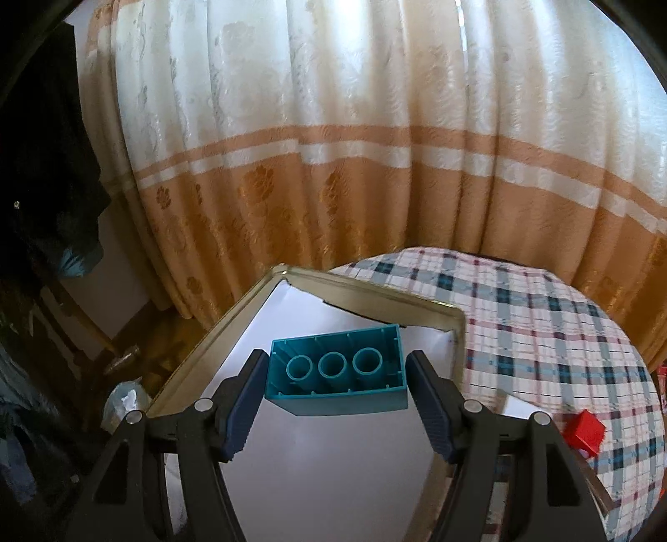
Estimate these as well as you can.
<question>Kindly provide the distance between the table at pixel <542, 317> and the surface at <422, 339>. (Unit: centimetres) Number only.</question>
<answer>17.4</answer>
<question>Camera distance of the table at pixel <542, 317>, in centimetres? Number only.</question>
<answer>24.1</answer>
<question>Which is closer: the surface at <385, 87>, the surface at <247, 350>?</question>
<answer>surface at <247, 350></answer>
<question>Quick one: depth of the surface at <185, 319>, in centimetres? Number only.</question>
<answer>107.9</answer>
